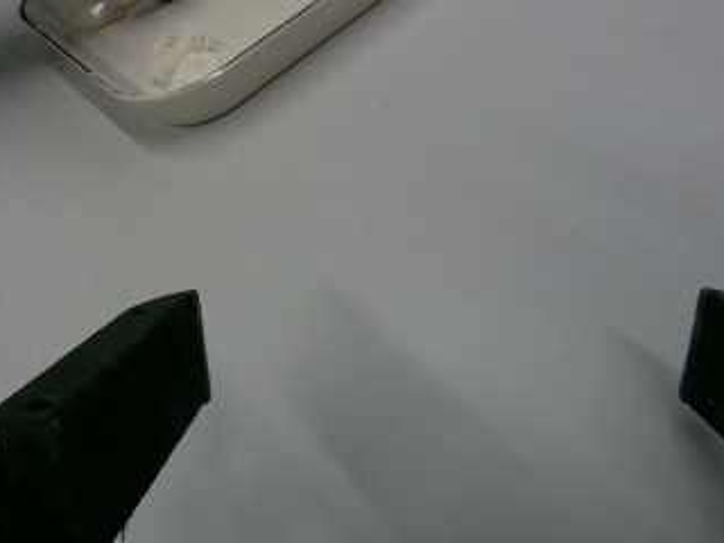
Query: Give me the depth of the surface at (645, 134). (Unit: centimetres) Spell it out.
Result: Thirteen centimetres
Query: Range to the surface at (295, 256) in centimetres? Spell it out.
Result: Fourteen centimetres
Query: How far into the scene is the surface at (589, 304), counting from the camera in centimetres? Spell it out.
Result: Eleven centimetres
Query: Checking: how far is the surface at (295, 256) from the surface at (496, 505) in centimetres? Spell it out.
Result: Eight centimetres
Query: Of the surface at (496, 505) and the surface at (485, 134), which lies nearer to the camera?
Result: The surface at (496, 505)
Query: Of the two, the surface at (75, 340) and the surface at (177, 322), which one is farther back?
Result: The surface at (75, 340)
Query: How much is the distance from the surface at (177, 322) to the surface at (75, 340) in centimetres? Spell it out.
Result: Eight centimetres
